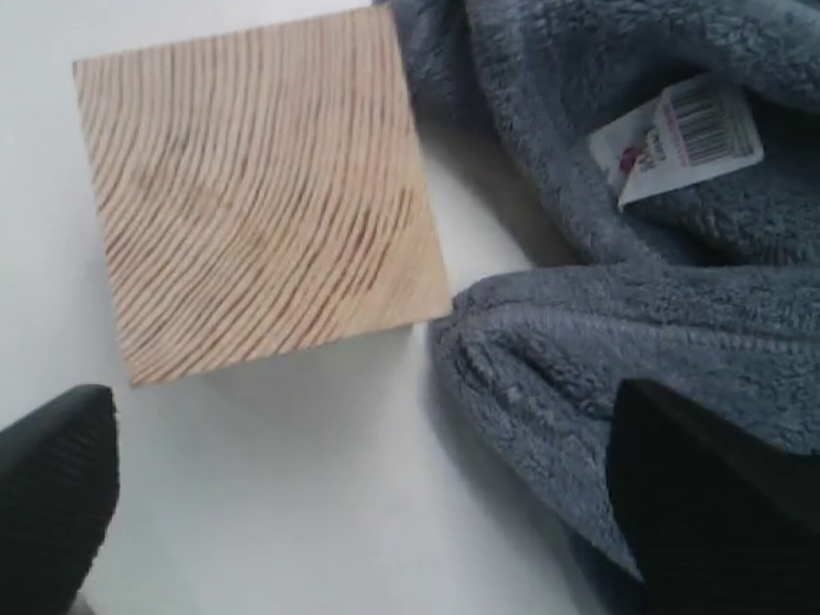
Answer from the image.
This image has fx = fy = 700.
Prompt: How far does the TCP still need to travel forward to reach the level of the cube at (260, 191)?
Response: I'd say 2.6 in.

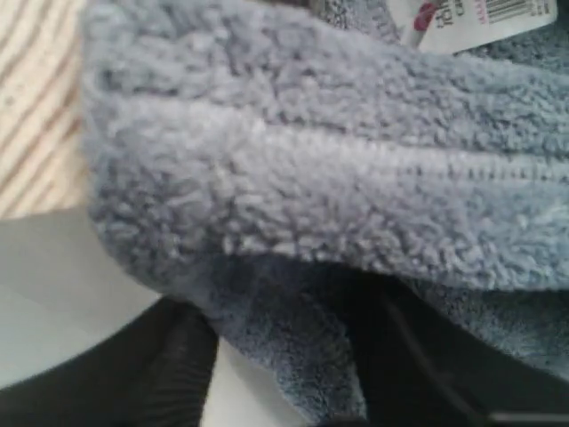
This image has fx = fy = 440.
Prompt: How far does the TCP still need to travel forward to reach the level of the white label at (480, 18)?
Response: I'd say 1.5 in.

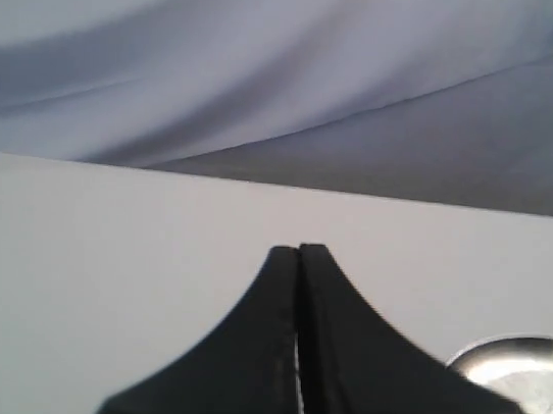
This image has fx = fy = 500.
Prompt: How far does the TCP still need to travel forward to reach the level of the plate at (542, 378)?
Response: I'd say 8.8 in.

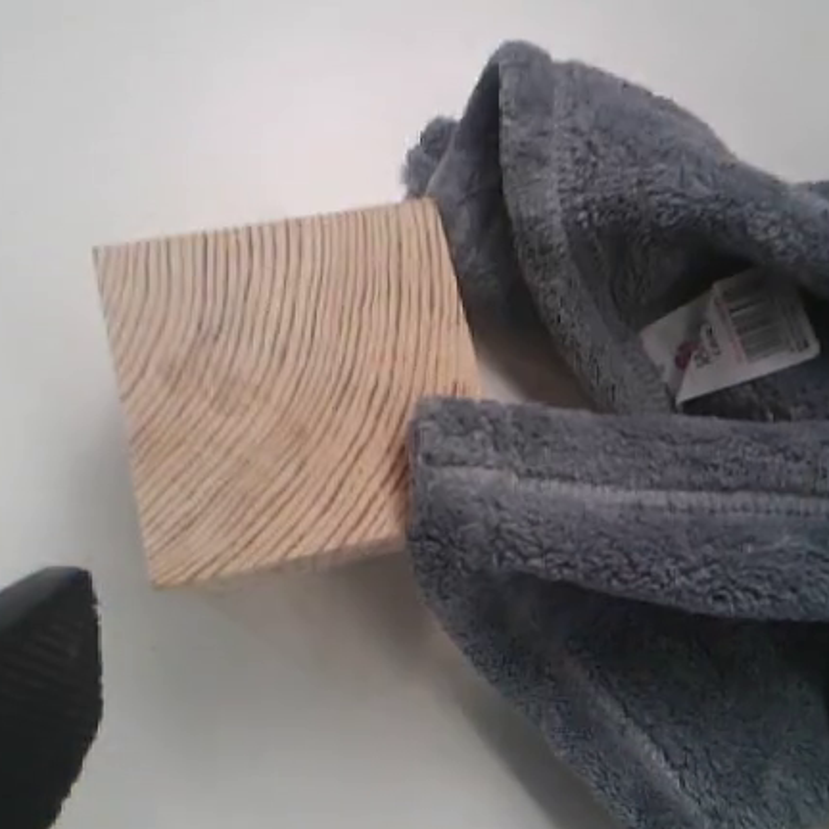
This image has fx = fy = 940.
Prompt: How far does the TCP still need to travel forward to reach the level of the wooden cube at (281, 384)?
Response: I'd say 3.9 in.

